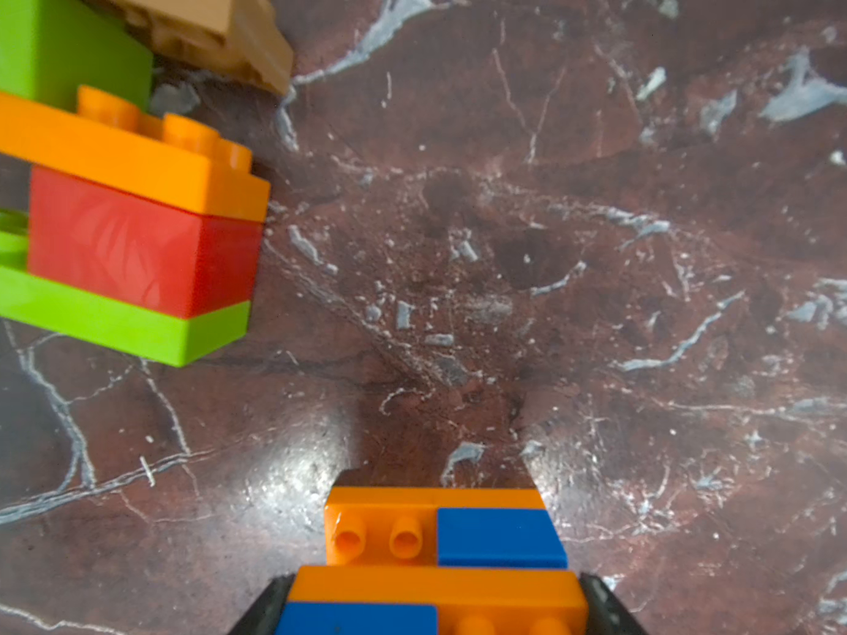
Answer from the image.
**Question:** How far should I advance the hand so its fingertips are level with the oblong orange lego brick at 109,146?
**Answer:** 0.02 m.

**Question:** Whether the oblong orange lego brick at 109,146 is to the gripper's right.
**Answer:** No.

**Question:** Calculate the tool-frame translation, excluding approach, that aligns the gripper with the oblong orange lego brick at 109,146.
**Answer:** 0.06 m to the left, 0.09 m up.

